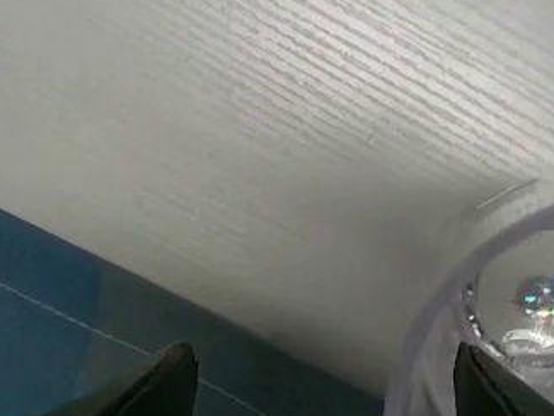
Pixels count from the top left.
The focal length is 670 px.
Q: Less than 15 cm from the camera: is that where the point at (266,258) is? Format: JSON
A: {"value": false}
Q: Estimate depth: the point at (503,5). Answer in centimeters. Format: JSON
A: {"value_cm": 19.0}
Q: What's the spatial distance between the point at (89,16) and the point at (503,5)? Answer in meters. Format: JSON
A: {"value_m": 0.120}
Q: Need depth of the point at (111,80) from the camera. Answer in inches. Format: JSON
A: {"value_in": 8.2}
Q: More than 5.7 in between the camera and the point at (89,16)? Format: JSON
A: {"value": true}
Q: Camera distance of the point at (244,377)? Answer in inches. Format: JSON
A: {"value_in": 8.3}
